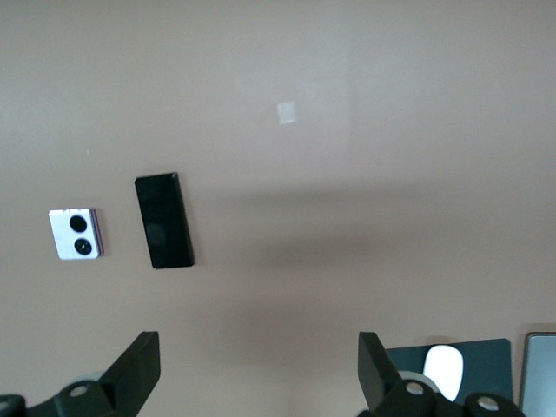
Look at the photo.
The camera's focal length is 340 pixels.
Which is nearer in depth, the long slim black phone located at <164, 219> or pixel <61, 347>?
long slim black phone located at <164, 219>
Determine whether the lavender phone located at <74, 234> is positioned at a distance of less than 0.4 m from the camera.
No.
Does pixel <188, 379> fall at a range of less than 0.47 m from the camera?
No.
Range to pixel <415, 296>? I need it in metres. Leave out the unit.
0.537
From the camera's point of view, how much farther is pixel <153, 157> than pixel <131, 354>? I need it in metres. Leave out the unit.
0.404
